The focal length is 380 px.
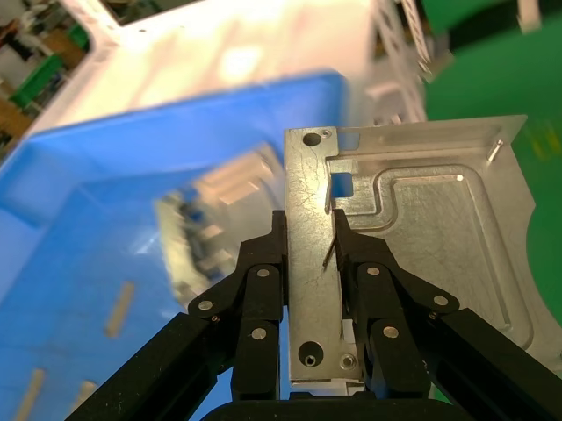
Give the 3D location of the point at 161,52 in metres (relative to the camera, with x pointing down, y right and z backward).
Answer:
(-0.266, -0.201, -0.643)

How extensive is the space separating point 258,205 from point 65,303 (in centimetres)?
21.0

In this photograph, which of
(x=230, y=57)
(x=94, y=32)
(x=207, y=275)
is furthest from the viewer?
(x=94, y=32)

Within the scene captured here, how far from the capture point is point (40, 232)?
1.405 feet

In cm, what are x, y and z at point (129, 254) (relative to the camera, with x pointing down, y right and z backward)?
(4.2, -14.3, -35.9)

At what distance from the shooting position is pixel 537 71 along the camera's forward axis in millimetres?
585

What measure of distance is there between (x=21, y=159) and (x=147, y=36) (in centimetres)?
40.6

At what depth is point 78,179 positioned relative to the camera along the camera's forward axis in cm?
46.3

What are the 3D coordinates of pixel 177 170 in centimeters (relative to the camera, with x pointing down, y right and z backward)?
(-4.3, -11.0, -41.0)

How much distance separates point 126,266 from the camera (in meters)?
0.352

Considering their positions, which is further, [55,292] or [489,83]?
[489,83]

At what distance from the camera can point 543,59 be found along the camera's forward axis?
592 millimetres

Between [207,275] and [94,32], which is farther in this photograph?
[94,32]

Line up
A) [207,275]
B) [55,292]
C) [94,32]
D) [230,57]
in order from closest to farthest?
[207,275] < [55,292] < [230,57] < [94,32]

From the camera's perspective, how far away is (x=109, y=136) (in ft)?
1.298

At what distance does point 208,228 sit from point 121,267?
0.104 meters

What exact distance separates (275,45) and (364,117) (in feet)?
0.731

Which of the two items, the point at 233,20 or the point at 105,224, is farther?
the point at 233,20

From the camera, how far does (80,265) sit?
1.248ft

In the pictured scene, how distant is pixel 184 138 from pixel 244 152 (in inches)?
2.39

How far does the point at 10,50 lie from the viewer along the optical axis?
340.3cm

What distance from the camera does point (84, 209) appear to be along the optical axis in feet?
1.419

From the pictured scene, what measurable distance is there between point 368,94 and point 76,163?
33.4 centimetres
